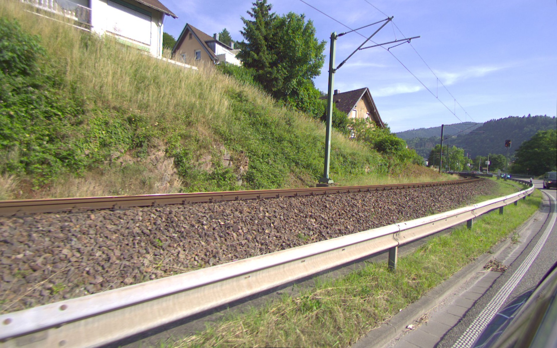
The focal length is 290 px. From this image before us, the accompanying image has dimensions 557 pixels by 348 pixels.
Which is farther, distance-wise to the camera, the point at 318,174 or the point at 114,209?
the point at 318,174

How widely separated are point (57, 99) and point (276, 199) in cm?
676

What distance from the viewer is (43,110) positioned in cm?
765

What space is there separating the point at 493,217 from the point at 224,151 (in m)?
9.33

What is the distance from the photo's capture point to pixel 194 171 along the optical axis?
35.3 ft

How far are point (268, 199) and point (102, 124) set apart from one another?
6006 mm

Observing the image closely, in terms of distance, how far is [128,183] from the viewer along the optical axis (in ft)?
28.7

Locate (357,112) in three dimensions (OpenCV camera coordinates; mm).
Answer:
(11225, -7683, 39227)

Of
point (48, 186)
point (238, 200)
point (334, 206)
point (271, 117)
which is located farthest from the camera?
point (271, 117)

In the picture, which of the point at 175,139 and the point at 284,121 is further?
the point at 284,121

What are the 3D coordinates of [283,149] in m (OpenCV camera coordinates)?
(0.50, -1.13, 16.13)

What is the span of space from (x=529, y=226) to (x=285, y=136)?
11803mm

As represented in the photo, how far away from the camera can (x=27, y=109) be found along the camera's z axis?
7.19 meters

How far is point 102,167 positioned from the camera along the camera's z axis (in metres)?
8.53

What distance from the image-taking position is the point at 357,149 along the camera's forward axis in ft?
84.6

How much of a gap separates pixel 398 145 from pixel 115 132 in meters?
28.7

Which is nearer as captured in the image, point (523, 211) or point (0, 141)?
point (0, 141)

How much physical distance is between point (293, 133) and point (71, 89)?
41.0 feet

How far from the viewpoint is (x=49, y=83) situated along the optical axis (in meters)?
7.80

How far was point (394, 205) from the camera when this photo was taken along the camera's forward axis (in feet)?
26.8

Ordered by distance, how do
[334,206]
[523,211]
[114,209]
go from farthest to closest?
[523,211], [334,206], [114,209]

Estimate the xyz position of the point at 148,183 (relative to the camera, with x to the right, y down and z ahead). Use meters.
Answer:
(-4.05, 0.39, 9.21)

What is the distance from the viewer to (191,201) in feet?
17.8
